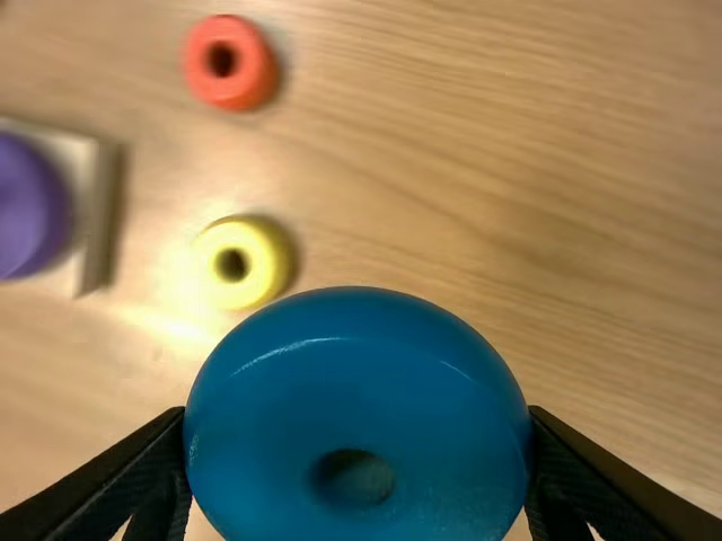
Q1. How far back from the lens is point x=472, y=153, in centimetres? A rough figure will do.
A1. 22 centimetres

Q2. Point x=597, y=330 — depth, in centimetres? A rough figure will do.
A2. 22 centimetres

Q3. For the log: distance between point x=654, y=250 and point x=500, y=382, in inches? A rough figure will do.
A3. 7 inches

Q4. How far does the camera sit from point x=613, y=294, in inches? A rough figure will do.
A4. 9 inches

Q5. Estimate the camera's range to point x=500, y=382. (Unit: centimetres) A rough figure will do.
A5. 7 centimetres

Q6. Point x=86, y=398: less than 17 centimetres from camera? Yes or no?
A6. No

